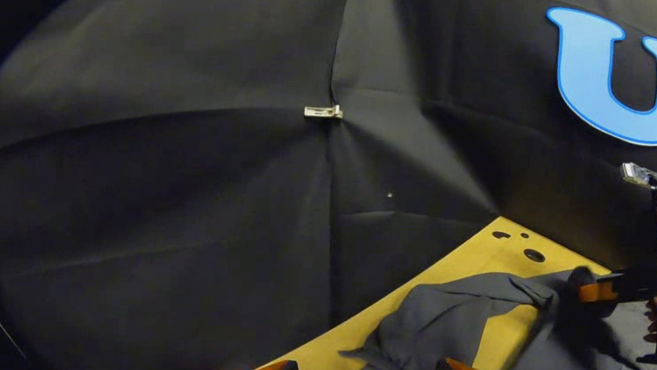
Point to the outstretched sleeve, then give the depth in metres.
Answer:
[423,331], 0.286 metres

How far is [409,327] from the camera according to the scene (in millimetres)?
291

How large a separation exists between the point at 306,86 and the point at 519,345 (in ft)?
2.217

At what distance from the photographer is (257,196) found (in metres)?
0.622

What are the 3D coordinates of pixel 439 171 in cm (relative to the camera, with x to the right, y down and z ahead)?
(28.4, -4.7, 70.6)

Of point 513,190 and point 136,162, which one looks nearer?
point 136,162

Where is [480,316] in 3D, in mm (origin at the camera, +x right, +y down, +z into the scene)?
(202, 195, 303)

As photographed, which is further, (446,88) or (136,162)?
(446,88)

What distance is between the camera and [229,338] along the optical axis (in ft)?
2.074

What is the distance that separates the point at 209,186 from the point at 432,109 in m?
0.570

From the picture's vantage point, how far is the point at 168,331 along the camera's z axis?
1.779 ft

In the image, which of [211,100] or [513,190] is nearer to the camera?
[211,100]

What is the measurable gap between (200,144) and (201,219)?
0.574ft

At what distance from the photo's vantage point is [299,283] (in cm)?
71.5

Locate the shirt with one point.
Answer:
(601, 361)

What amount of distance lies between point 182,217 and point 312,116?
373mm

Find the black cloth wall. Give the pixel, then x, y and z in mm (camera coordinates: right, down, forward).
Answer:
(201, 178), at (-255, -24, 539)

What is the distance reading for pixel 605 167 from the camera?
378 mm

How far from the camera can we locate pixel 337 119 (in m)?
0.679

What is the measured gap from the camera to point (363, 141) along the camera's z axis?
703mm
